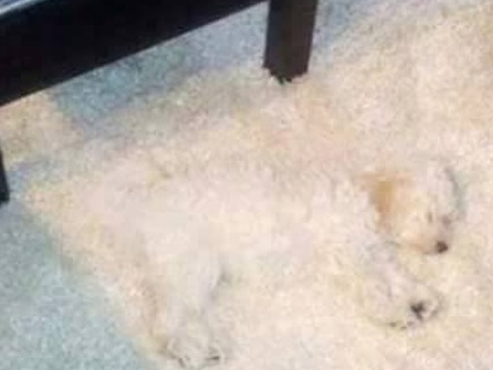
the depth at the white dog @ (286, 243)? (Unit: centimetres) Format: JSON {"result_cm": 242.6}
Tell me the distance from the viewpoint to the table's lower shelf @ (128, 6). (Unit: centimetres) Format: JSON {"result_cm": 242.8}
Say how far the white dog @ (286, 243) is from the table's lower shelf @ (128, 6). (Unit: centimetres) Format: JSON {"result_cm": 43.0}
